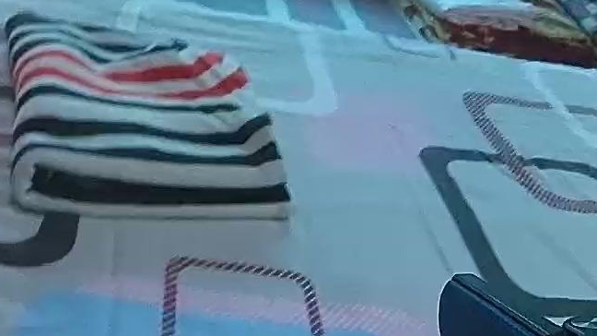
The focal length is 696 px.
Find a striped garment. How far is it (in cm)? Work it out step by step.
Position in the image: (138, 122)
Edges: (13, 112), (273, 122)
Span in the image = √((273 - 13)² + (122 - 112)²) = 260 px
Real span ≈ 21.7 cm
Distance from the camera = focal length · real span / span in the image = 696 · 21.7 / 260 = 58.1 cm
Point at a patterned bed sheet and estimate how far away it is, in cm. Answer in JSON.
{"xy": [401, 122], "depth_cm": 76.0}
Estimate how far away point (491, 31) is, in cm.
175.2
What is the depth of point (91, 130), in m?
0.539
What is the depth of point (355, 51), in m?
0.903
